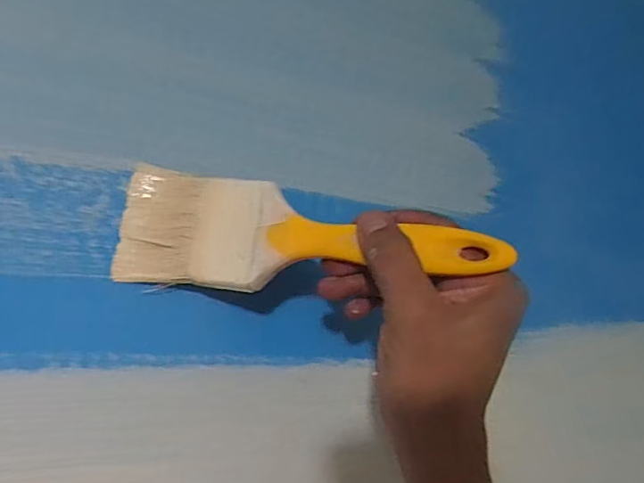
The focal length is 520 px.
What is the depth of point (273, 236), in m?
0.265
